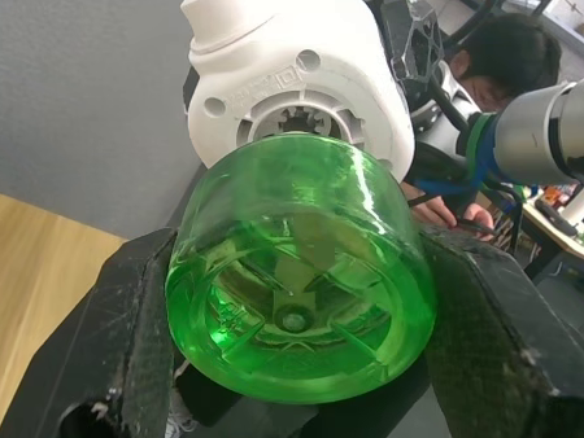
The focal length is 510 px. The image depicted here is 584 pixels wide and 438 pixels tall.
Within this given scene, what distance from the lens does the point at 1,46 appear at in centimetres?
64.8

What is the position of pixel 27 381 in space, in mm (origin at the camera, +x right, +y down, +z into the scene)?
(-32, 20, 61)

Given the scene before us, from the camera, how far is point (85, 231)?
1.779 ft

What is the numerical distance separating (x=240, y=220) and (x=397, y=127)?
6.1cm

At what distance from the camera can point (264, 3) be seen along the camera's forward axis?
0.389 feet

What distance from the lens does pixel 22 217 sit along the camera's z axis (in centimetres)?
50.7

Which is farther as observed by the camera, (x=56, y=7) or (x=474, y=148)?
(x=56, y=7)

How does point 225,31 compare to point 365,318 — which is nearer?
point 365,318

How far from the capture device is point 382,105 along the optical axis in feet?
0.40

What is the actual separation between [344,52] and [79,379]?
87 mm

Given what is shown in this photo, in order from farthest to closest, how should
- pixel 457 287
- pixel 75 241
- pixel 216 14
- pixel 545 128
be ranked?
1. pixel 75 241
2. pixel 545 128
3. pixel 216 14
4. pixel 457 287

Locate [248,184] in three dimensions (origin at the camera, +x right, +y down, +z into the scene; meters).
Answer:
(-0.007, -0.006, 0.087)

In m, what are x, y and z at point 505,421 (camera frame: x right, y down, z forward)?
(0.026, 0.025, 0.067)

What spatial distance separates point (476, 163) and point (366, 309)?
0.937ft

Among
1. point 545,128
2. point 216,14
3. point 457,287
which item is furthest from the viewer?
point 545,128

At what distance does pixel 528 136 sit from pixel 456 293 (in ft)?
0.92

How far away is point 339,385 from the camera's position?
0.09 m

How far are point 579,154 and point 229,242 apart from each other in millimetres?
292

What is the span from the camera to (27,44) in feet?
2.15

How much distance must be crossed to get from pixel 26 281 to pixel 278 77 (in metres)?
0.41

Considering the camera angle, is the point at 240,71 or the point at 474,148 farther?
the point at 474,148

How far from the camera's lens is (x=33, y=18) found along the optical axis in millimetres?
637

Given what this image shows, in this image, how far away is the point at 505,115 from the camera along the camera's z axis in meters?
0.34
